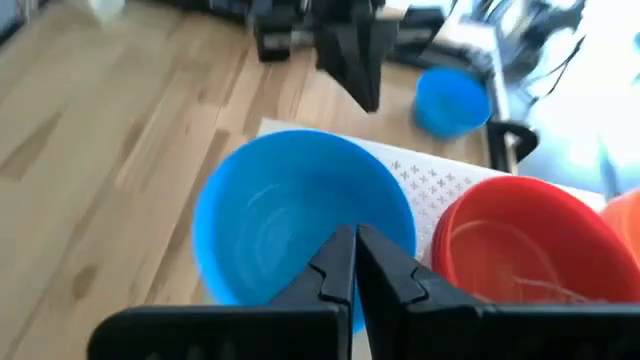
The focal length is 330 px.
- camera depth of the point at (175, 119): 17.0 inches.
- the point at (245, 97) distance from viewpoint: 18.5 inches.
- distance between the point at (245, 97) and the point at (23, 18): 13.4 inches.
- the point at (23, 18) observed depth: 18.4 inches.
- the point at (233, 204) distance to camera: 7.5 inches.
